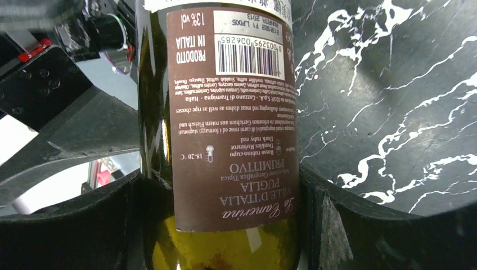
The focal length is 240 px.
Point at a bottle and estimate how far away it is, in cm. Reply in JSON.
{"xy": [216, 88], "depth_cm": 8.7}
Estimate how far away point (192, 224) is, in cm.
8.6
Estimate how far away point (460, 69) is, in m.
0.218
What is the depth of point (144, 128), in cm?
9.9
